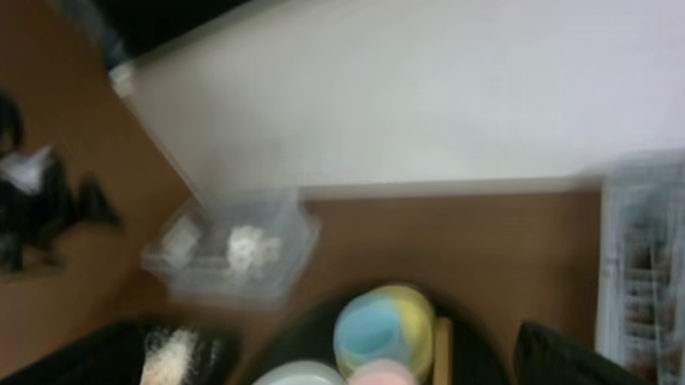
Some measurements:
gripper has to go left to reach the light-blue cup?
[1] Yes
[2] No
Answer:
2
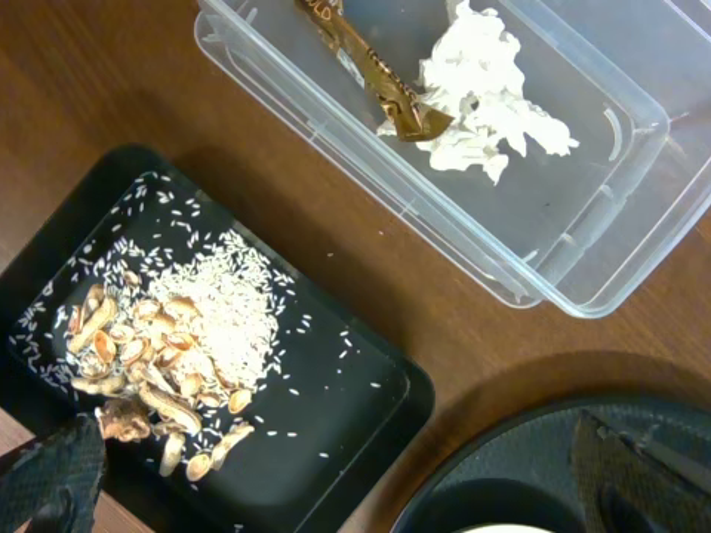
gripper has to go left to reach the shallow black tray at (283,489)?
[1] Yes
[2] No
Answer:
1
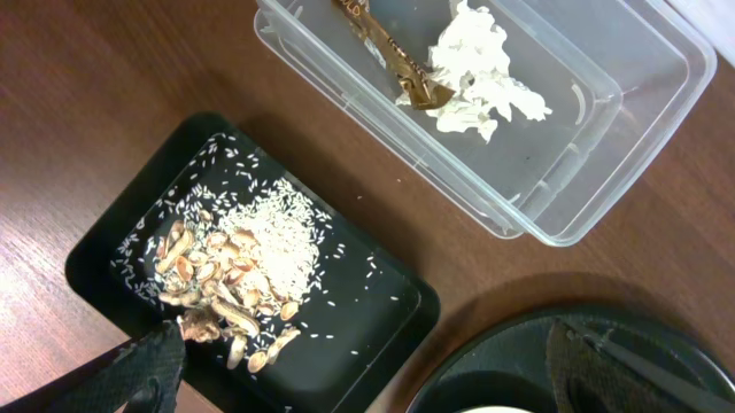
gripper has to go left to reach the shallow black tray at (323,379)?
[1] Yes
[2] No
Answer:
1
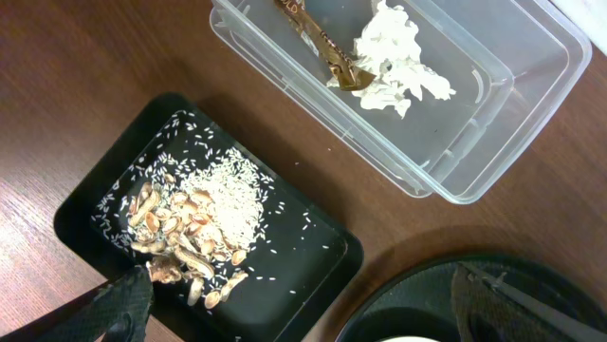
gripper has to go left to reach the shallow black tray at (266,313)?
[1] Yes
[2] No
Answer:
1
